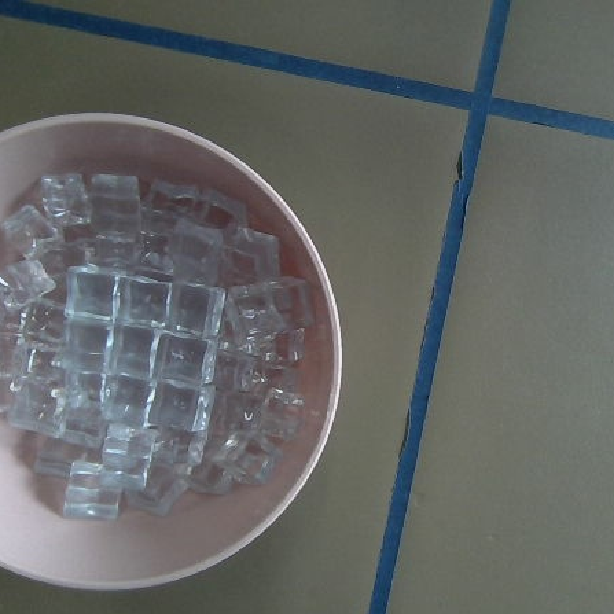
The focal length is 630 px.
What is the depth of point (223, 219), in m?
0.316
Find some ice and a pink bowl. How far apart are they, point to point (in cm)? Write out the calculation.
Ice: pixel (88, 500), depth ~ 31.3 cm
Pink bowl: pixel (6, 507), depth ~ 29.6 cm
Gap across the image ~ 3.1 cm
Depth gap = 31.3 - 29.6 = 1.7 cm
Distance = sqrt(gap across the image**2 + depth gap**2) = sqrt(3.1**2 + 1.7**2) = 3.5 cm
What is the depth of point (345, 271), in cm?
36.2
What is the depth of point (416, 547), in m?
0.371
